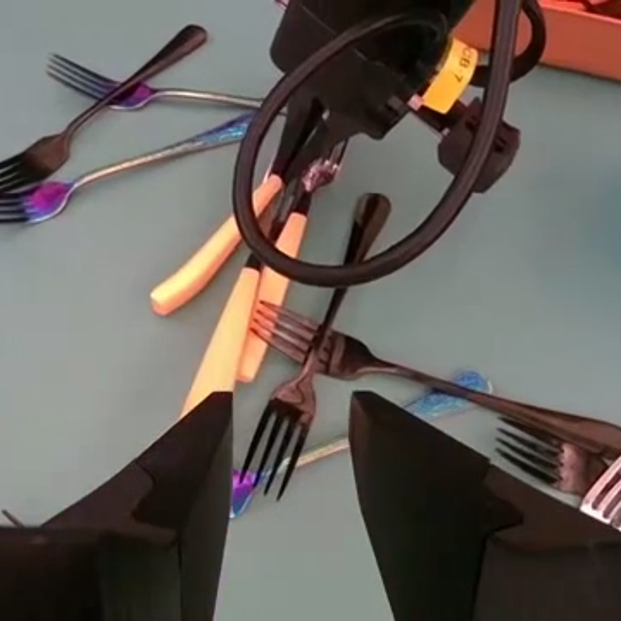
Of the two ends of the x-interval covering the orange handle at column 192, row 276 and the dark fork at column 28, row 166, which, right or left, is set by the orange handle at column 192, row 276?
right

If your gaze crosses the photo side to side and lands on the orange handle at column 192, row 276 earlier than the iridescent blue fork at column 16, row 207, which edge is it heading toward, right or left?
left

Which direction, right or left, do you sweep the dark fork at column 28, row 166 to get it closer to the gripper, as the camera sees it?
right

